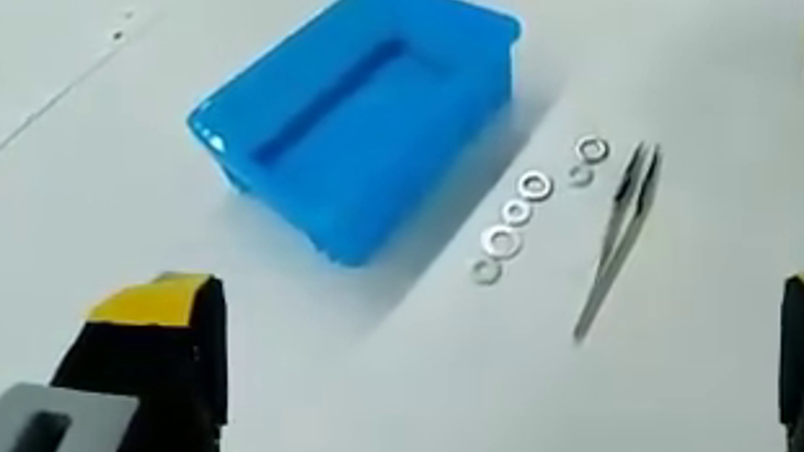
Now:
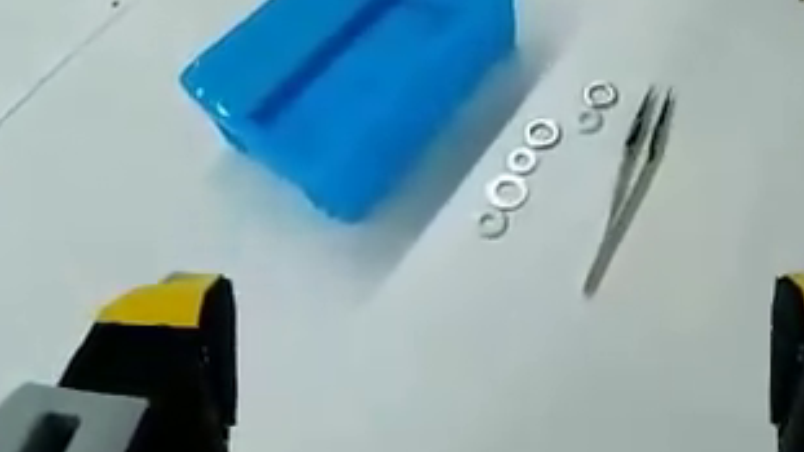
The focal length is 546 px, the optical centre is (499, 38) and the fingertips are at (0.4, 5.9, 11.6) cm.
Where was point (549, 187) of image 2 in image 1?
[541, 237]
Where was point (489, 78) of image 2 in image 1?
[486, 130]
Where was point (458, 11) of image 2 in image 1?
[458, 66]
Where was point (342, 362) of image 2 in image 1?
[341, 394]
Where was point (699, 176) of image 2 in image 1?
[687, 230]
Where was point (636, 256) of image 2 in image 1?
[625, 303]
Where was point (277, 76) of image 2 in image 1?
[281, 119]
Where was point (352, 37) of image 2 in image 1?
[355, 84]
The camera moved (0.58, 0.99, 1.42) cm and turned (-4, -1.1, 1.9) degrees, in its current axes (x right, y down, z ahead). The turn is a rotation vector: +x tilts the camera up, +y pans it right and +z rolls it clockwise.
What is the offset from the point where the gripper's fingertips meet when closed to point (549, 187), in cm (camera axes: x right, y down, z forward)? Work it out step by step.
In image 1: (541, 237)
Lens distortion: small
With the camera's turn undone = (541, 237) rotated by (4, 1.1, -1.9) degrees = (556, 194)
Disparity in x = 556 − 549 = 7 px, too small to triangulate
Depth by eye ≈ 25.5 cm
Right of the camera ≈ 2.4 cm
Down from the camera ≈ 7.2 cm
Offset = (right, down, depth) − fingertips = (2.4, 7.2, 25.5) − (0.4, 5.9, 11.6) = (2.0, 1.3, 13.9) cm
Is that point where the fingertips would close? no
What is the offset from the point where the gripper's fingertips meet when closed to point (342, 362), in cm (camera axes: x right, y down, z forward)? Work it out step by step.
In image 1: (341, 394)
Lens distortion: significant, but it mostly cancels in the depth
With the camera's turn undone = (341, 394) rotated by (4, 1.1, -1.9) degrees = (369, 345)
Disparity in x = 369 − 342 = 27 px
Pixels from centre = 369 − 499 = -130 px
Depth = (focal length × move right − pixels from centre × move ahead) / disparity = (546 × 0.58 − (-130) × 1.42) / 27 = (316.68 − (-184.6)) / 27 = 501.28 / 27 = 18.6 cm
Right of the camera ≈ -6.3 cm
Down from the camera ≈ 13.2 cm
Offset = (right, down, depth) − fingertips = (-6.3, 13.2, 18.6) − (0.4, 5.9, 11.6) = (-6.7, 7.3, 7.0) cm
Is that point where the fingertips would close? no
